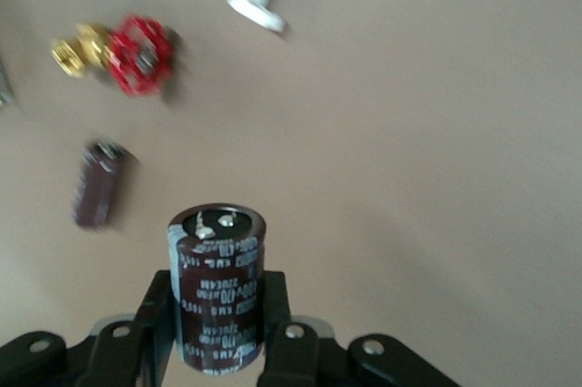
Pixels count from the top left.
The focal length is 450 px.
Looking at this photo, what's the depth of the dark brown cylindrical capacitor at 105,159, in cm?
32.4
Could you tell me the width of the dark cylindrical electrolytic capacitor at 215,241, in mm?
27
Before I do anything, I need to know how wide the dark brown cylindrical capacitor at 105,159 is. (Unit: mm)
26
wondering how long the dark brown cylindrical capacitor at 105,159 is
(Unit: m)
0.065
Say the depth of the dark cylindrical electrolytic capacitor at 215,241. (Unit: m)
0.131
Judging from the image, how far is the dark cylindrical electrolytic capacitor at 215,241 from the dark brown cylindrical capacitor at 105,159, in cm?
21.5
